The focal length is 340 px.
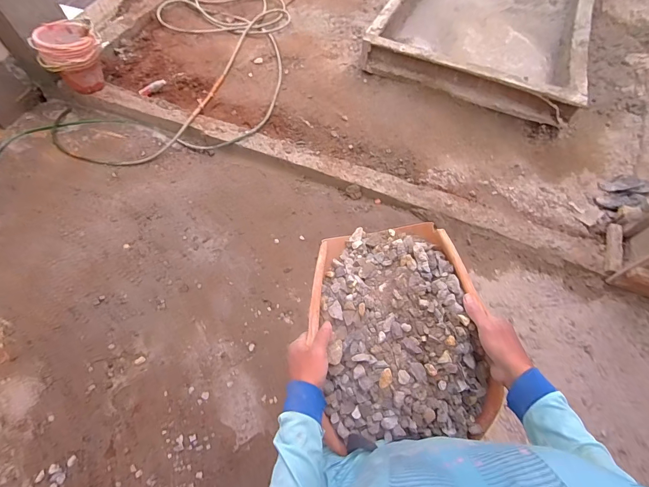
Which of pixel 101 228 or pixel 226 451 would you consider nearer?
pixel 226 451

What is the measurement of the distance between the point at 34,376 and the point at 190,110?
1.60 metres

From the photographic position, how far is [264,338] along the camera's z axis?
1.50 metres

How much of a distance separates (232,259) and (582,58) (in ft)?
7.21

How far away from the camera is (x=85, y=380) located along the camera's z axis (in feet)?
4.60

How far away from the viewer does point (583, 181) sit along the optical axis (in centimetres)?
191.9

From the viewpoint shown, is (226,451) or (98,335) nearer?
(226,451)

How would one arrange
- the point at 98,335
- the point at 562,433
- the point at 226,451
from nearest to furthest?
1. the point at 562,433
2. the point at 226,451
3. the point at 98,335

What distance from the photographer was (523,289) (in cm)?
163.7

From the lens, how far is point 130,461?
128.1 centimetres

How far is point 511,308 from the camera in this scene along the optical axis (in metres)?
1.57

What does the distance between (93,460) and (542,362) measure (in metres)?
1.83

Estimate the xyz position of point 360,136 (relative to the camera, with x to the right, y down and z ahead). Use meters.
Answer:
(0.225, -0.663, 2.101)

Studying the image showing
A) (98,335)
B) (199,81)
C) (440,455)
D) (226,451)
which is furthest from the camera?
(199,81)

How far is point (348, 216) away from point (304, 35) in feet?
5.04

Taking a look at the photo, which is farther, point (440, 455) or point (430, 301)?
point (430, 301)

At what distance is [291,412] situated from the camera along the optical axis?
1.514 feet

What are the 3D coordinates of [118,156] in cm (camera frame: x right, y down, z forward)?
(-122.3, -51.6, 201.9)

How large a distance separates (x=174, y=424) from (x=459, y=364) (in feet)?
4.07

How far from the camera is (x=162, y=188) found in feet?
6.19

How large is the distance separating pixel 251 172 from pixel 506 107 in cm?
149.3

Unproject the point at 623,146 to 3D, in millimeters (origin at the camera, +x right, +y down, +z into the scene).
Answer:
(1716, -555, 1949)

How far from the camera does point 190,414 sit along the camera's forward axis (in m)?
1.37
